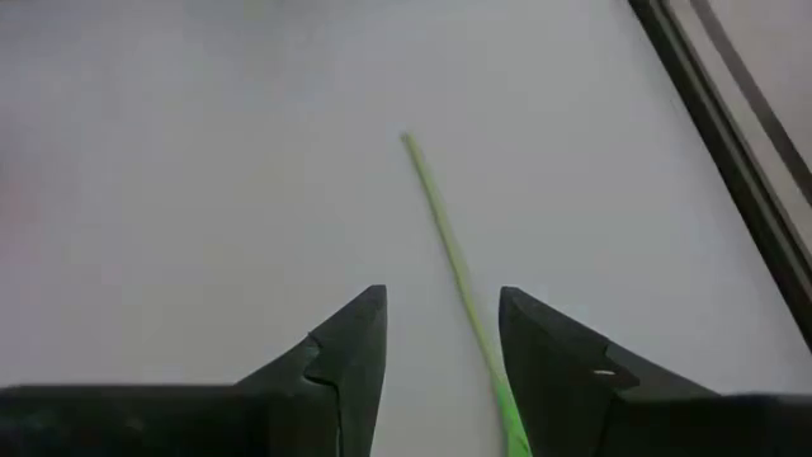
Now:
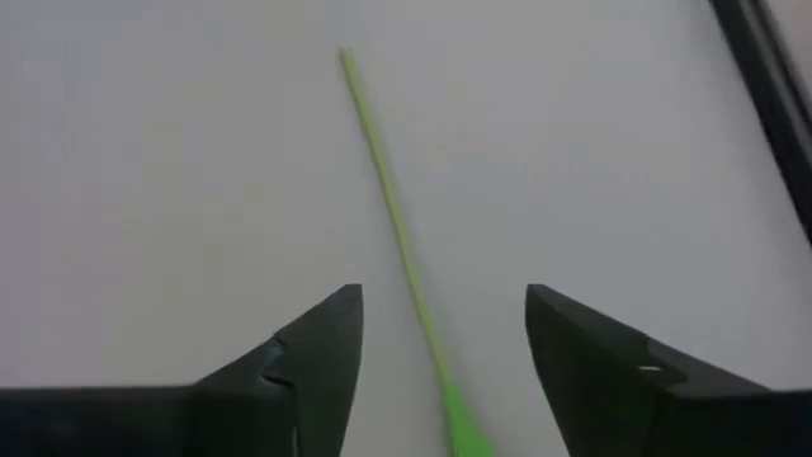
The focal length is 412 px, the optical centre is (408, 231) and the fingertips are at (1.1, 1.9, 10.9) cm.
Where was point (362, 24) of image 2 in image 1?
[418, 113]
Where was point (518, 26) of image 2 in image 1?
[535, 108]
